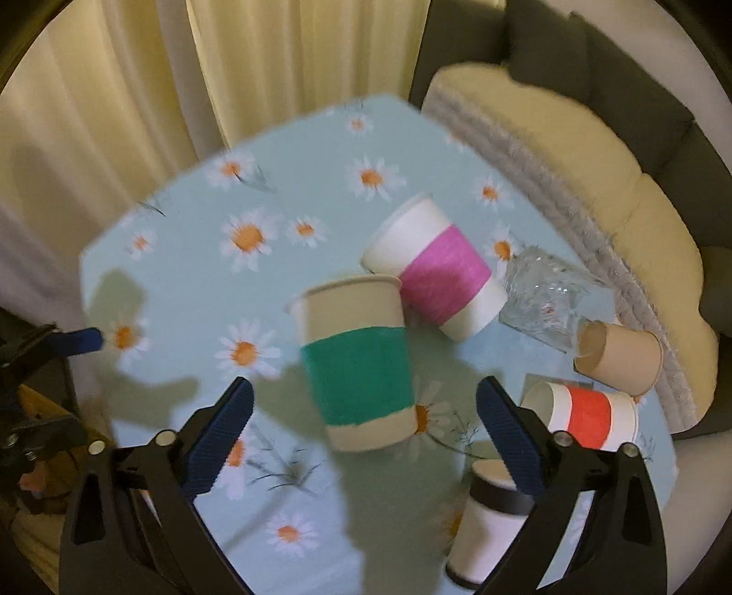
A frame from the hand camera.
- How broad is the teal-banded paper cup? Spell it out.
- Six centimetres.
